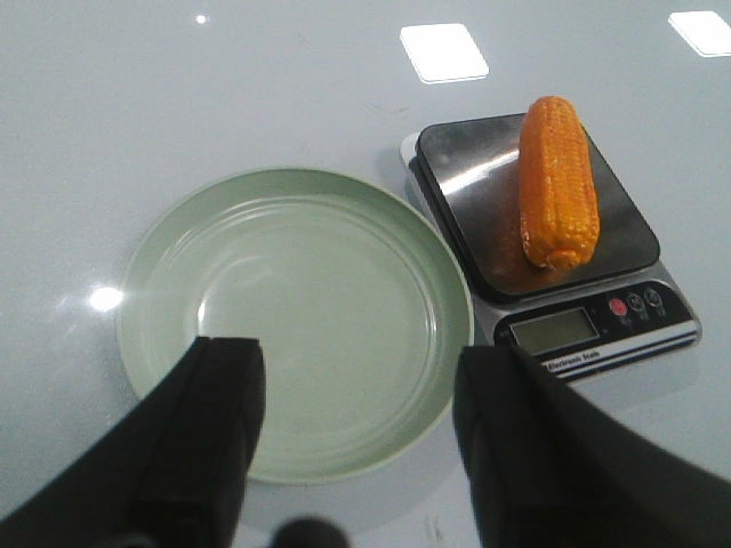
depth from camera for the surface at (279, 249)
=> Close to 35.5 cm.
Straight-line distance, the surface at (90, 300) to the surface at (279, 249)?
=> 11.1 cm or so.
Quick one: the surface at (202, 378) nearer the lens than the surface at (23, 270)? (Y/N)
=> Y
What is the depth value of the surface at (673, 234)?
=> I'd estimate 43.8 cm.
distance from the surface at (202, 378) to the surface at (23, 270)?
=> Around 28.5 cm, point to point.
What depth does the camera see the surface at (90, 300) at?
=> Looks like 32.2 cm.
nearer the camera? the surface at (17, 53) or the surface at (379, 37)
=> Pretty sure it's the surface at (17, 53).
